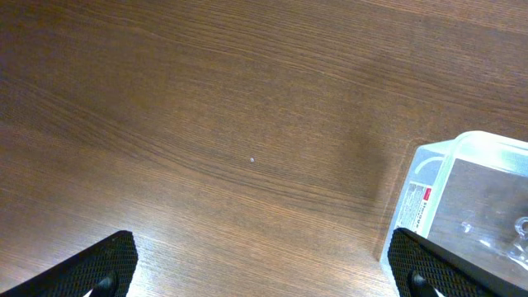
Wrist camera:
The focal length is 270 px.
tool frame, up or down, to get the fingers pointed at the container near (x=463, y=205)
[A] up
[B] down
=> B
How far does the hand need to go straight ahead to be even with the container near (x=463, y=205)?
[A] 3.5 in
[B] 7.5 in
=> B
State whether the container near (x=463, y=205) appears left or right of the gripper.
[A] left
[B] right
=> B
